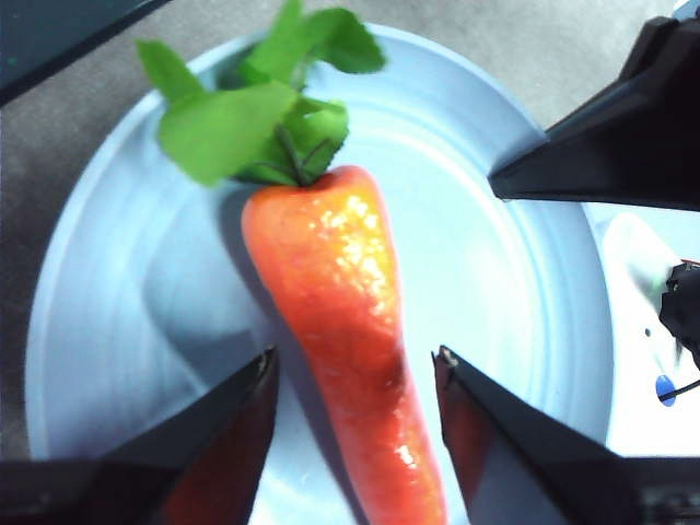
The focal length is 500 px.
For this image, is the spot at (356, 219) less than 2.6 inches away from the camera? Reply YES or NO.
NO
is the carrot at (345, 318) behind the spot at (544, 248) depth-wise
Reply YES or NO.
NO
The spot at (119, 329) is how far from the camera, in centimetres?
14.8
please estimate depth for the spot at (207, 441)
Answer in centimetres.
8.5
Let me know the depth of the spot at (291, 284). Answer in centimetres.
14.7
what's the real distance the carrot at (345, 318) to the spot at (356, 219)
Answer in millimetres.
30
